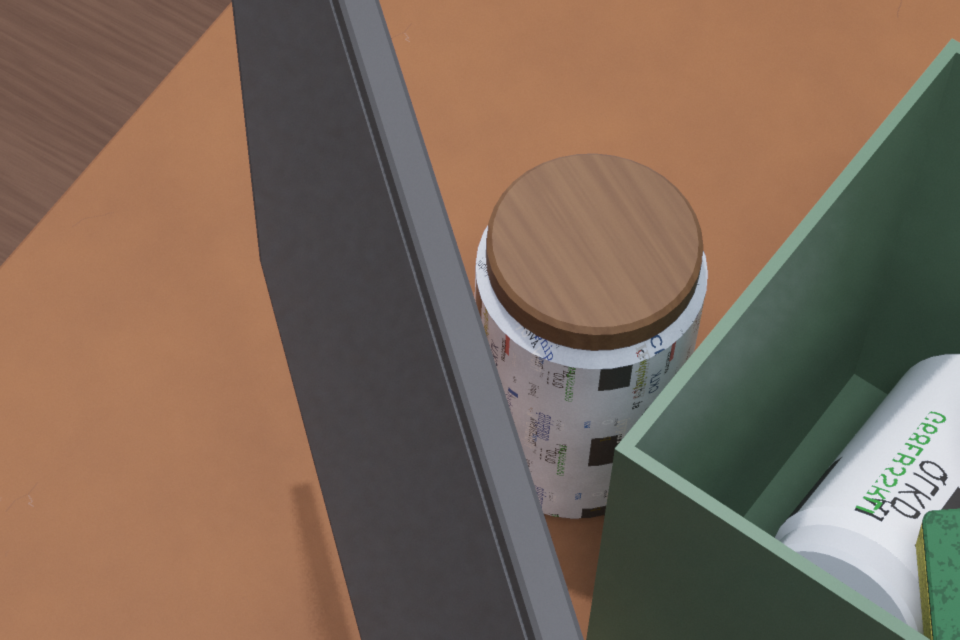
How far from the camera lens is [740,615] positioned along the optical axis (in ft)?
2.40

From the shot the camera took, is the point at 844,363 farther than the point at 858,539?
Yes

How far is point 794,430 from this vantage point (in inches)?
36.41

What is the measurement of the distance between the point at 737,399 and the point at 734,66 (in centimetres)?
30.0

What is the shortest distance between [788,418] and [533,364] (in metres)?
0.12

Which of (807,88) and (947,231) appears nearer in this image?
(947,231)

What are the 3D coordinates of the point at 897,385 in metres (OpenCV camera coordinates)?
(0.159, 0.025, 0.880)

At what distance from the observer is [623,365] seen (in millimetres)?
830

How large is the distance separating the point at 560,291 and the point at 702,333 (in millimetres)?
175

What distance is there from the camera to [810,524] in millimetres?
814

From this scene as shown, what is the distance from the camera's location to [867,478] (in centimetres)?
81.9

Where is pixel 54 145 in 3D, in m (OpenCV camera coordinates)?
(-0.388, -0.159, 2.114)

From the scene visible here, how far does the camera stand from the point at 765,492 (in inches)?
37.06

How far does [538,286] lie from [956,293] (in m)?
0.17

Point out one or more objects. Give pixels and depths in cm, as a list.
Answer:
- jar (587, 312): 81.8 cm

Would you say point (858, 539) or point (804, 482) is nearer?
point (858, 539)

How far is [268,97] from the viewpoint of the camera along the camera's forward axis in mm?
666

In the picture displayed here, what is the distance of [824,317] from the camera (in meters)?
0.85
